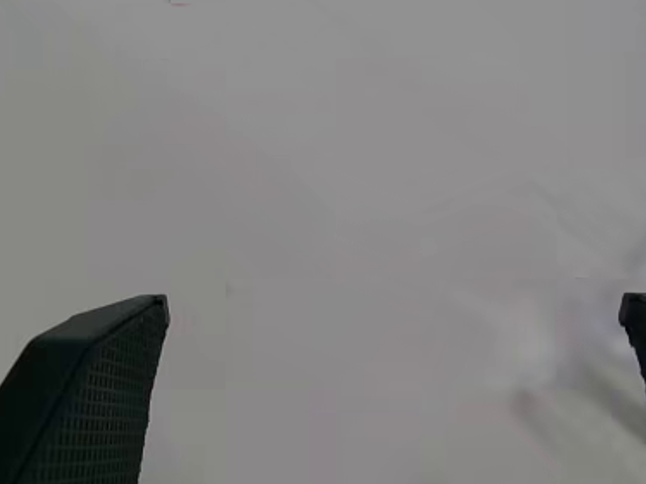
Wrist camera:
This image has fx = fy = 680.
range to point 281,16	13.5 inches
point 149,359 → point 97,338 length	0.7 inches
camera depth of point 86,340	3.0 inches
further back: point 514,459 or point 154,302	Point 514,459
